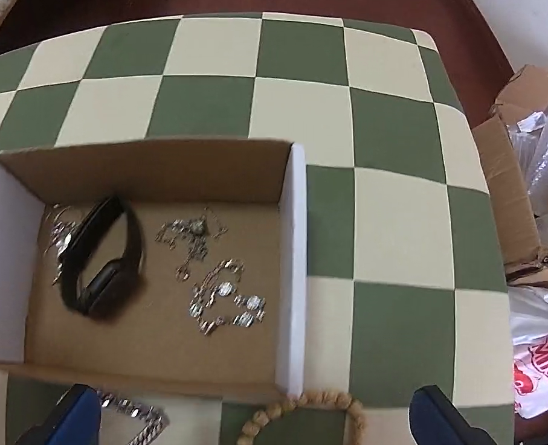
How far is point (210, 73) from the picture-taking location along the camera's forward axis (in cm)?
27.8

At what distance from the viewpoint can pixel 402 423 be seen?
0.193 meters

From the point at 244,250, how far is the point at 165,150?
0.079 meters

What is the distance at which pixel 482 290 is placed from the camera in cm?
22.9

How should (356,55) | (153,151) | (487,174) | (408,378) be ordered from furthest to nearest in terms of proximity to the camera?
(487,174) → (356,55) → (408,378) → (153,151)

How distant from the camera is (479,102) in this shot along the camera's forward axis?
88.5cm

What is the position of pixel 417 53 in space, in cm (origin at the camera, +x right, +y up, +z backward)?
(13.5, 16.3, -30.8)

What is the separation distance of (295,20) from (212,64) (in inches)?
3.73

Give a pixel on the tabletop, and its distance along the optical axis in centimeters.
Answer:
[317,70], 28.6 centimeters

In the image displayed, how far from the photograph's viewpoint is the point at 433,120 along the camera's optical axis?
0.277m

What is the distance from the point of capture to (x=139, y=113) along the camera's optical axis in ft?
0.855

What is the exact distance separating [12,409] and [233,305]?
0.167 metres

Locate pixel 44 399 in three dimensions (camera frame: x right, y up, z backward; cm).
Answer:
(-14.5, -10.6, -18.2)

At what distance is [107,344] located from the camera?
19.8cm

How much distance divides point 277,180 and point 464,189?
0.491 ft

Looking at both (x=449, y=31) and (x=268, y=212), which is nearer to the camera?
(x=268, y=212)

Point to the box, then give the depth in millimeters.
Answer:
(298, 264), 153 millimeters

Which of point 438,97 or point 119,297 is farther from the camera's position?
point 438,97

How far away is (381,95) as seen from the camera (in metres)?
0.282
